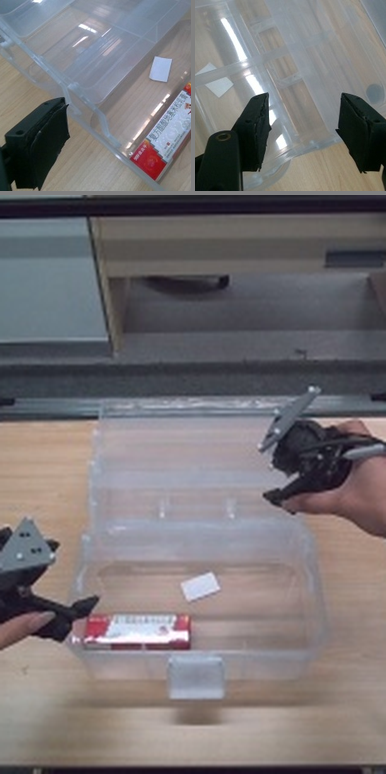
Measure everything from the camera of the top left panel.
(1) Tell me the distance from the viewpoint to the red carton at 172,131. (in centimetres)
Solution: 20.9 cm or so.
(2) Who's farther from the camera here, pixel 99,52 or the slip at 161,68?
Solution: pixel 99,52
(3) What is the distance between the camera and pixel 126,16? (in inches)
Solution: Its depth is about 15.3 in.
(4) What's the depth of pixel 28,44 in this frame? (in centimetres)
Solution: Looks like 42.5 cm.
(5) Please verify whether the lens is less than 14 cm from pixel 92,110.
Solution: No.
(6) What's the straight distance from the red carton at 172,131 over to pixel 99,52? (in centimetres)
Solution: I get 21.3 cm.
